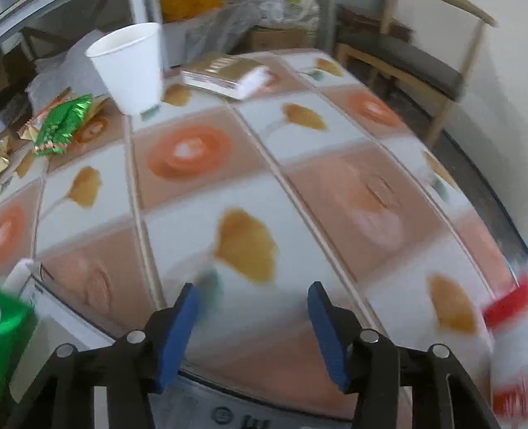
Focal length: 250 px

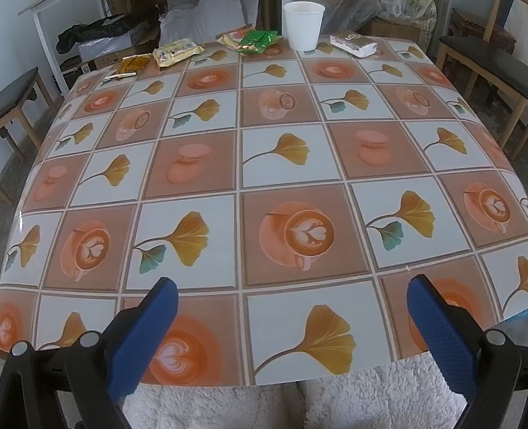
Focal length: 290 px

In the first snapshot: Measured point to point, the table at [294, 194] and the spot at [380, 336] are 11.0 centimetres apart.
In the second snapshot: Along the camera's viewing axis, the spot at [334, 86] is 37.5 centimetres out.
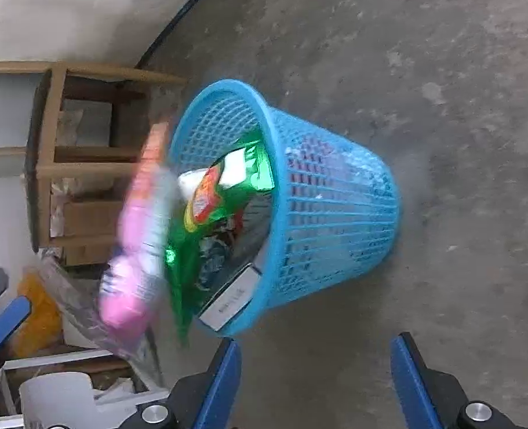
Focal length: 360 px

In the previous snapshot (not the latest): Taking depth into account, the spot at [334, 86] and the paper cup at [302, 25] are 15.6 centimetres apart.
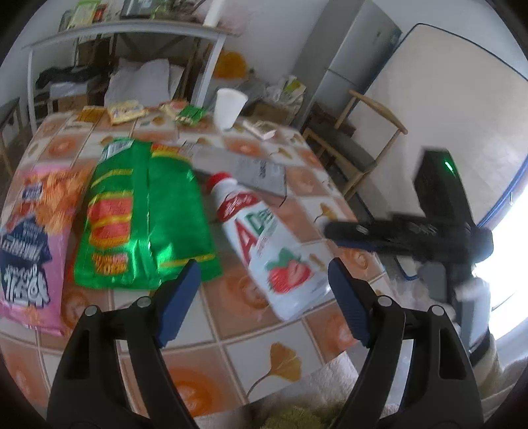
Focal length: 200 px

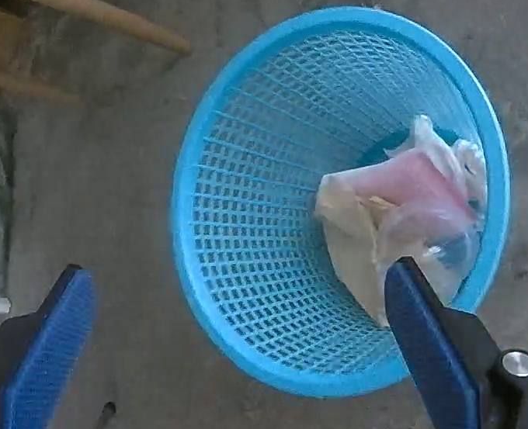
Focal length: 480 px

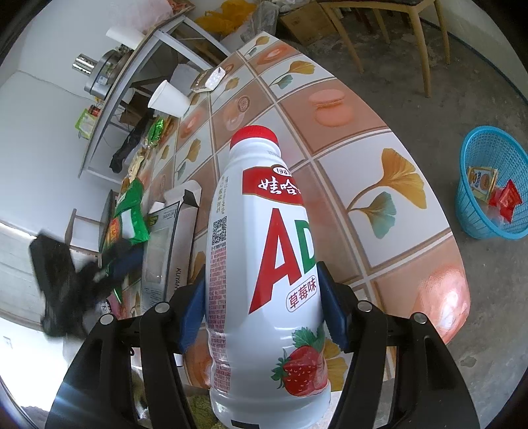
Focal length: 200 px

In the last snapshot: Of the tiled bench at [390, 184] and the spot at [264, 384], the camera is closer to the spot at [264, 384].
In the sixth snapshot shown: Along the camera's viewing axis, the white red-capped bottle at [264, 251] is 9.3 centimetres out.
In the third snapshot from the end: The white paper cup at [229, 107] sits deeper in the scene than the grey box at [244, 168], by 9.5 centimetres.
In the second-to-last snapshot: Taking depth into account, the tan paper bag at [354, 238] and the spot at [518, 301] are 17.4 centimetres apart.
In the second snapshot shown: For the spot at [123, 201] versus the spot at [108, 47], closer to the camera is the spot at [123, 201].
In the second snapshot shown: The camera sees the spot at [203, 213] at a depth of 25.4 centimetres.
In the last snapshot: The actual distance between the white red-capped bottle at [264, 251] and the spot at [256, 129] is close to 9.7 centimetres.
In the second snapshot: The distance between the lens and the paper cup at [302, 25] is 41.7 centimetres.
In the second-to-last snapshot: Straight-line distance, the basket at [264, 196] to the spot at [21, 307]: 89.3 centimetres.
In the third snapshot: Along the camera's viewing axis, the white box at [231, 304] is 29.9 centimetres out.
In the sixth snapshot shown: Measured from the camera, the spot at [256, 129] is 14.4 centimetres away.
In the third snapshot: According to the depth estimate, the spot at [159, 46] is 124.3 centimetres from the camera.
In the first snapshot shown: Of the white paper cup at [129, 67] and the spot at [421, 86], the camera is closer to the white paper cup at [129, 67].
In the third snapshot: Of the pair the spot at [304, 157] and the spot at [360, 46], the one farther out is the spot at [360, 46].
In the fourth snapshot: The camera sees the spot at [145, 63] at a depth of 93.5 centimetres.
